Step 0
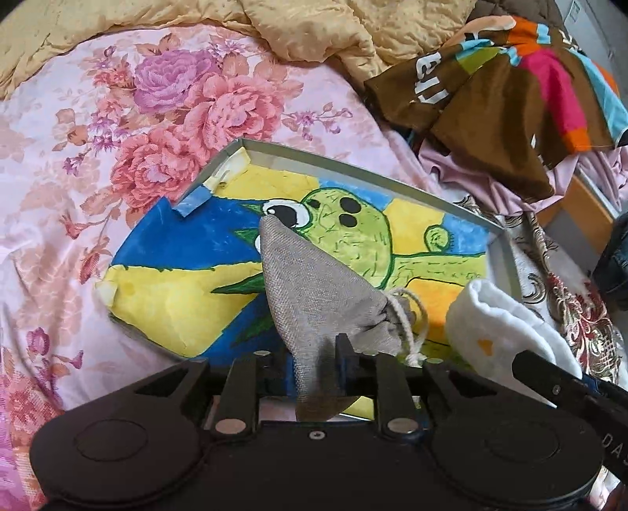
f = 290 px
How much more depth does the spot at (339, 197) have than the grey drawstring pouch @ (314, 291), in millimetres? About 172 mm
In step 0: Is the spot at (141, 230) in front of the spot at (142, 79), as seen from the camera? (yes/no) Yes
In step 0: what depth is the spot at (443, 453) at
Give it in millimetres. About 48 mm
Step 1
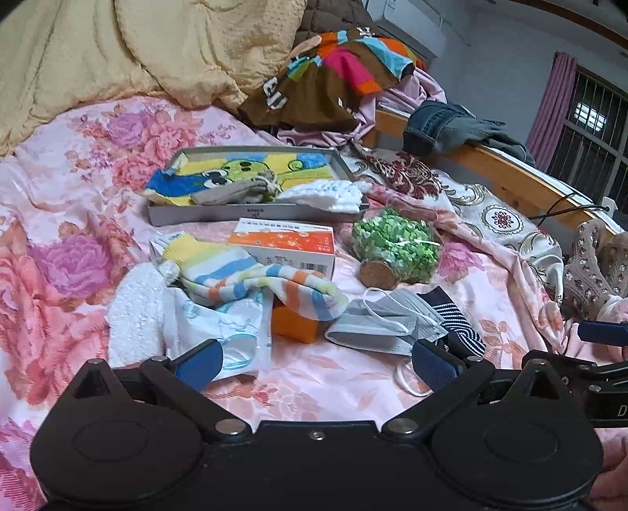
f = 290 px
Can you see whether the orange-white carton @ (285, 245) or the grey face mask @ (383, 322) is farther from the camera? The orange-white carton
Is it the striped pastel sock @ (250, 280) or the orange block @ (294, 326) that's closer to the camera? The striped pastel sock
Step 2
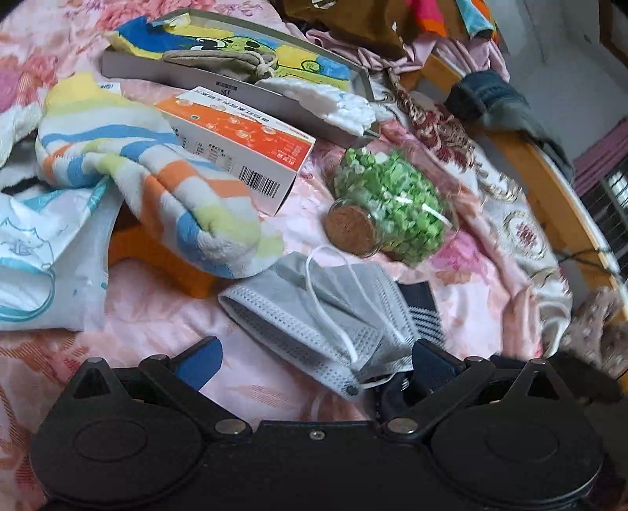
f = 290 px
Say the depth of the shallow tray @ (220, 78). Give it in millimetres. About 244 mm
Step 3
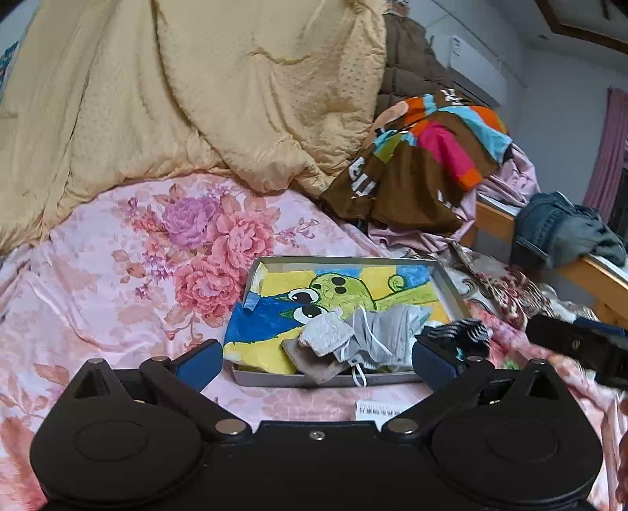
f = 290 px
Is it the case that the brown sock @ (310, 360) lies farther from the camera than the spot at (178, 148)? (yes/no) No
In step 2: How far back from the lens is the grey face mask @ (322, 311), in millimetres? About 136 mm
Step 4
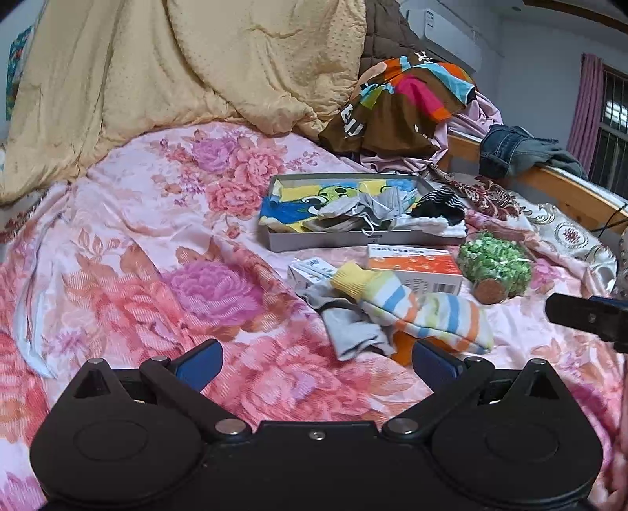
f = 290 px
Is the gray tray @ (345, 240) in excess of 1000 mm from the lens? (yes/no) No
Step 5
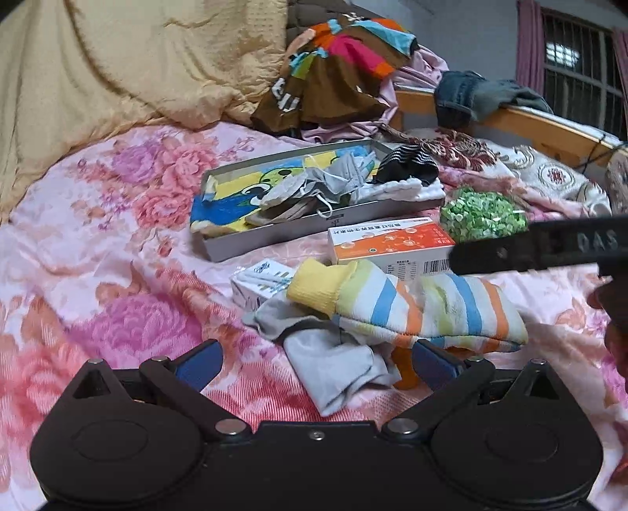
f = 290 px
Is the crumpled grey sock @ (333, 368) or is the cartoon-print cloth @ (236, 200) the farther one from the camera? The cartoon-print cloth
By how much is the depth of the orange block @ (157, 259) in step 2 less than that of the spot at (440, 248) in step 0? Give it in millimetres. 172 mm
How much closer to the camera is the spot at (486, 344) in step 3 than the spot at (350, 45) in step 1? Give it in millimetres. 313 mm
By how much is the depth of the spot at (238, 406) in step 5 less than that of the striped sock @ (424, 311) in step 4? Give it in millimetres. 92 mm
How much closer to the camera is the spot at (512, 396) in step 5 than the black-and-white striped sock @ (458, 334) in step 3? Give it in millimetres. 269 mm
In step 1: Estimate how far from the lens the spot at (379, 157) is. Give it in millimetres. About 642 mm
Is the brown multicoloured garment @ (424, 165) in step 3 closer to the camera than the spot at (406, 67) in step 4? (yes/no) Yes
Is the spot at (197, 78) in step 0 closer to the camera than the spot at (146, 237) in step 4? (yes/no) Yes
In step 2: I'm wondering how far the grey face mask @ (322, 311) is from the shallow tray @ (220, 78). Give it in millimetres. About 262 mm
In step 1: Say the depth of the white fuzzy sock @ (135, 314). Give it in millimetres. About 201 mm
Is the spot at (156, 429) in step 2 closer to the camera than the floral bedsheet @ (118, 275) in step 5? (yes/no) Yes
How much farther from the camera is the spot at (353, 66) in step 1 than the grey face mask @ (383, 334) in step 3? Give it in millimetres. 277 mm
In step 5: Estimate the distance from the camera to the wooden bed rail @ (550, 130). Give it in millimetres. About 418 mm
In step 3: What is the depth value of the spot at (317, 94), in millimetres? About 719 mm
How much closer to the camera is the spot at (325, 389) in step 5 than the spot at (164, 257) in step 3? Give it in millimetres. 330 mm
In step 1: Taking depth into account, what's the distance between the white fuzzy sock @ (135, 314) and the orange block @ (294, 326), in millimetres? About 142 mm
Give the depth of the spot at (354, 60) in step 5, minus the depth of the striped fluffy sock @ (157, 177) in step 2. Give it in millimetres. 493 mm
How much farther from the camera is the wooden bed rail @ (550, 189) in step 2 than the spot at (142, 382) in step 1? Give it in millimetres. 297 mm
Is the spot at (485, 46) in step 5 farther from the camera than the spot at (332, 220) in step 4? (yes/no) Yes
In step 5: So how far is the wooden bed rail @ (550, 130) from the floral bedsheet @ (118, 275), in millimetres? About 789 mm
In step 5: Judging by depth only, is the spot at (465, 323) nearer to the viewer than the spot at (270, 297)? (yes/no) Yes
